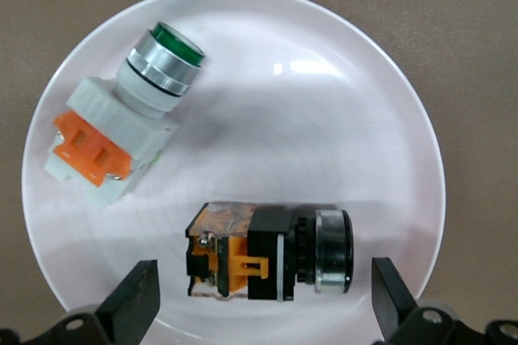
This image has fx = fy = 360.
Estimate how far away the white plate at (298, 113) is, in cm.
15.4
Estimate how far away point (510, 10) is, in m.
0.15
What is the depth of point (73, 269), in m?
0.17
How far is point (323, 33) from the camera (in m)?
0.15
